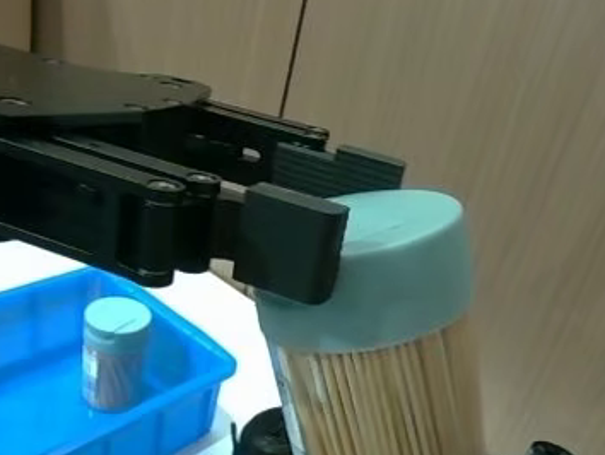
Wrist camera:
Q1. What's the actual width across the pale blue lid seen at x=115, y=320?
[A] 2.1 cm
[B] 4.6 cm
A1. B

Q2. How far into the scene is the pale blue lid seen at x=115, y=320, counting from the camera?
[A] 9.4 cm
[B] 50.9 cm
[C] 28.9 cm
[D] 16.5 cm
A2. B

